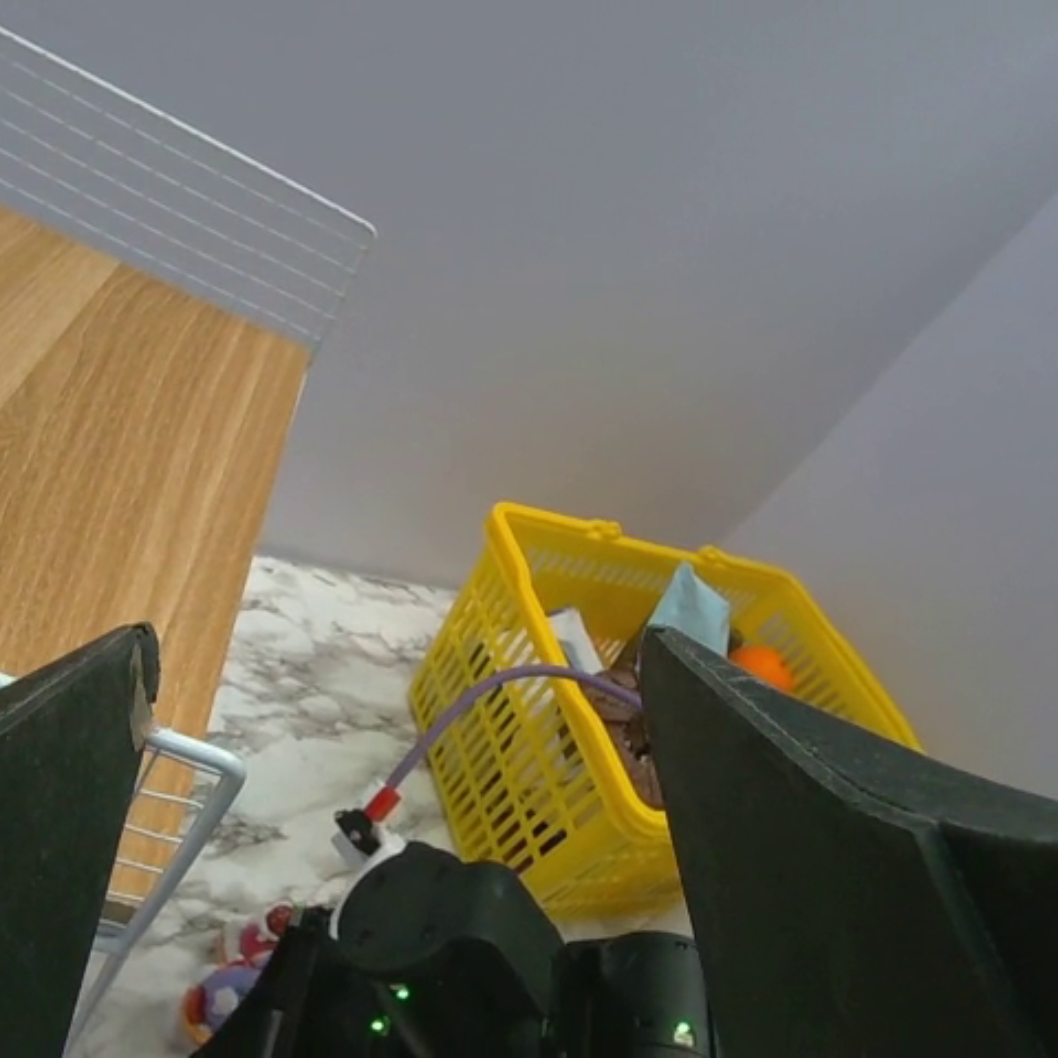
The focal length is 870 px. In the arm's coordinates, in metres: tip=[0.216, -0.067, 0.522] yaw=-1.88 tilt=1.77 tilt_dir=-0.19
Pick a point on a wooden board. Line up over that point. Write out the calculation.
Wooden board: pixel (1, 446)
Where the gripper would land: (202, 911)
Error right in the picture ≈ -0.097 m
Error up in the picture ≈ 0.129 m
Picture right, in the arm's axes = (cos(yaw), sin(yaw)) = (cos(-1.88), sin(-1.88)) = (-0.304, -0.953)
Picture up, in the arm's axes = (-sin(yaw), cos(yaw)) = (0.953, -0.304)
Move = error right × picture right + error up × picture up = -0.097 × (-0.304, -0.953) + 0.129 × (0.953, -0.304) = (0.152, 0.053) m
Target = tip + move = (0.216, -0.067) + (0.152, 0.053) = (0.368, -0.014) m
Length of the move = √(0.152² + 0.053²) = 0.161 m
Lined up before moving (within 0.02 m)? 0.161 ≥ 0.02, so no
